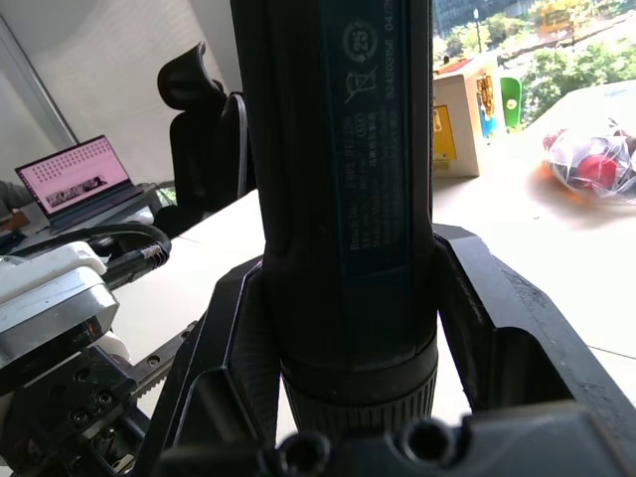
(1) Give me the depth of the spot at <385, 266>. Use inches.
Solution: About 2.7 inches.
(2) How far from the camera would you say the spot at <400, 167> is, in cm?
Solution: About 6.3 centimetres.
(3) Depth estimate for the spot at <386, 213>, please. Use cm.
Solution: 6.5 centimetres or so.
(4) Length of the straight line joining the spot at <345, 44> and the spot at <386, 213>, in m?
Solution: About 0.027 metres apart.
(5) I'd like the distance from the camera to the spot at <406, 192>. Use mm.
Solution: About 65 millimetres from the camera.
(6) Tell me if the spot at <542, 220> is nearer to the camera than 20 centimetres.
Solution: no
